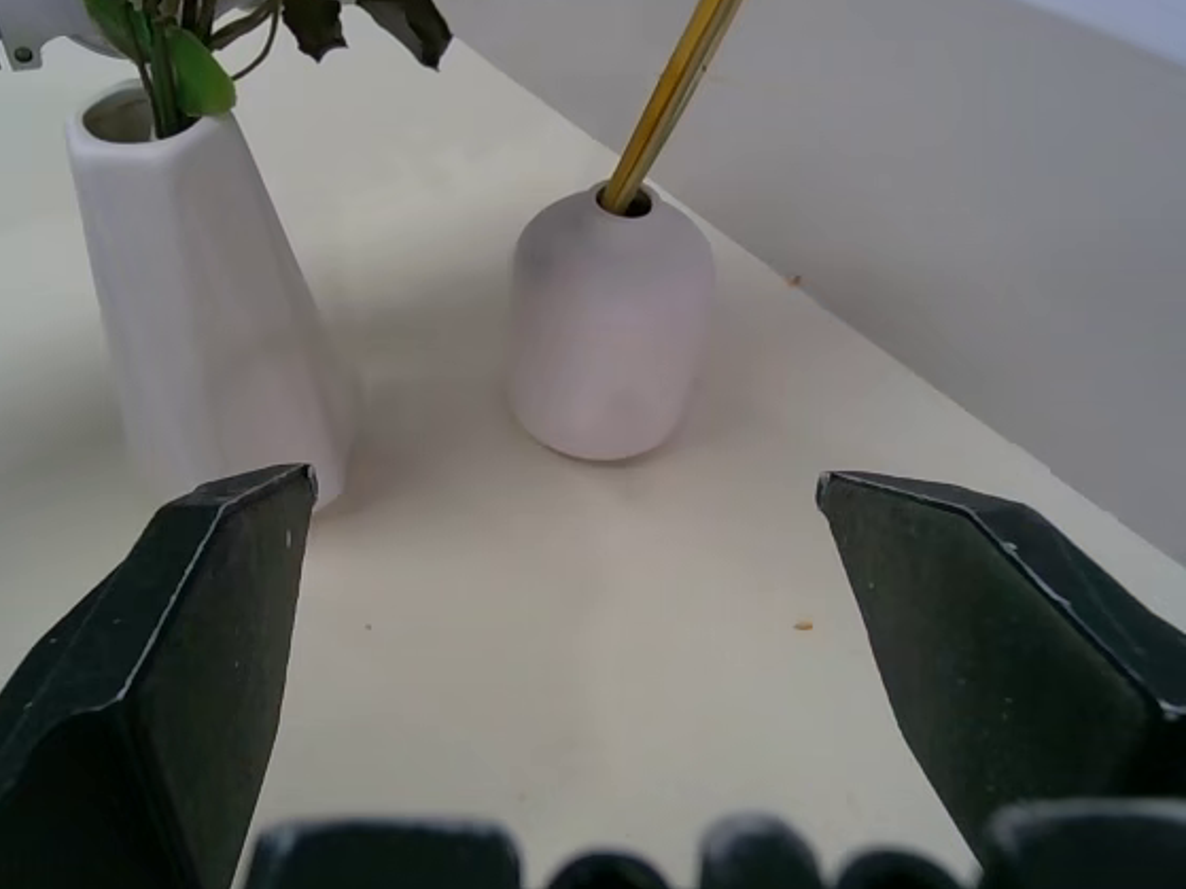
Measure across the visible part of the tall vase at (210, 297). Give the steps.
Real size: about 5.8 cm
Opposite edges: (102, 320), (303, 278)
Apparent size = sqrt((303 - 102)^2 + (320 - 278)^2) = 205 px
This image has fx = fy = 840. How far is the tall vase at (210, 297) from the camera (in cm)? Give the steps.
Depth = focal length * real size / apparent size = 840 * 5.8 / 205 = 23.8 cm
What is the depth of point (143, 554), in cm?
7.0
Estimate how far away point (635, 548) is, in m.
0.297
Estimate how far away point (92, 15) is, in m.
0.191
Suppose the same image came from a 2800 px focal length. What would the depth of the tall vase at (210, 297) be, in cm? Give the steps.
Depth = focal length * real size / apparent size = 2800 * 5.8 / 205 = 79.2 cm
